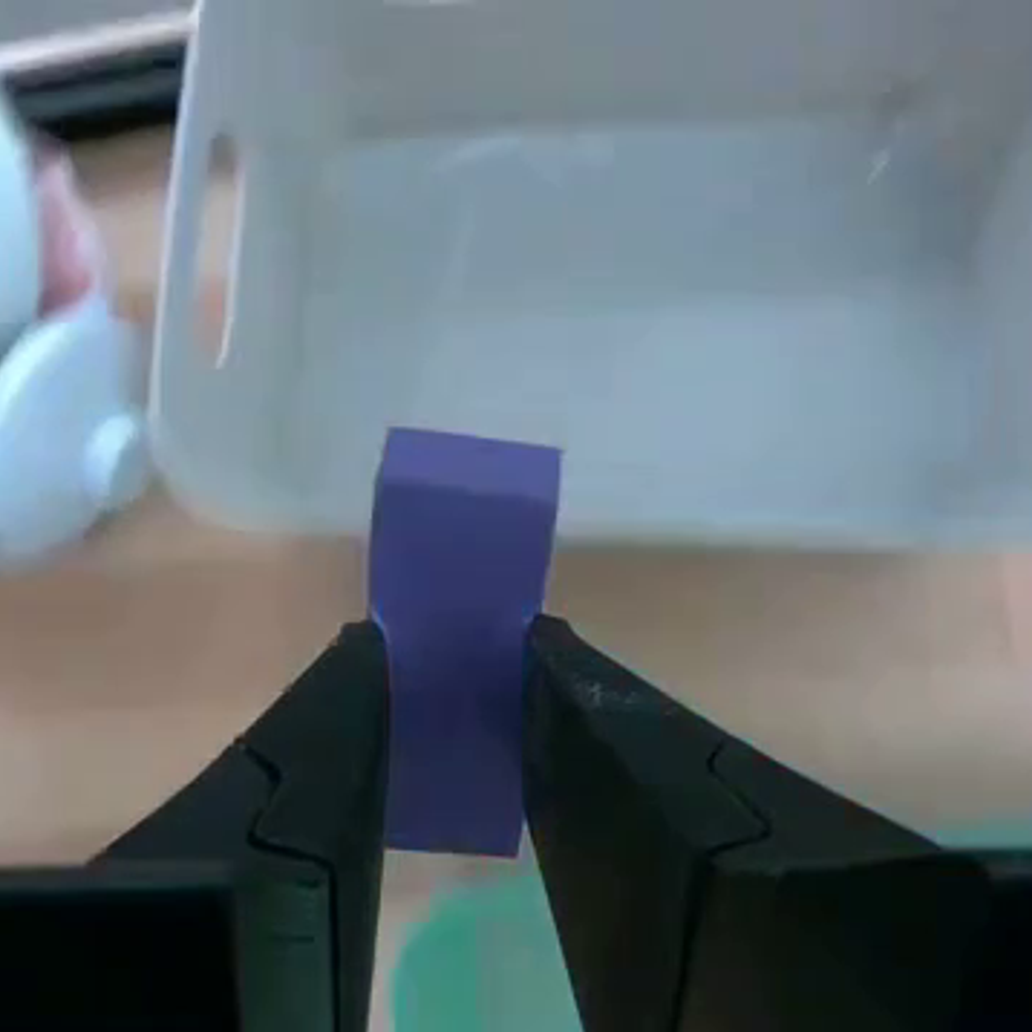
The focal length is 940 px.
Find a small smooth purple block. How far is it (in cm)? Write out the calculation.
Location: (462, 508)
Edge pixels: (427, 849), (472, 439)
Apparent size = √((472 - 427)² + (849 - 439)²) = 412 px
True size ≈ 4.7 cm
Distance = focal length · true size / apparent size = 940 · 4.7 / 412 = 10.7 cm
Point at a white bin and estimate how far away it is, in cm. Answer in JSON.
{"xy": [661, 234], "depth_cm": 26.0}
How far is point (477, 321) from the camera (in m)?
0.266
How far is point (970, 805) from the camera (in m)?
0.235
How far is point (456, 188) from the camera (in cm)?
27.2
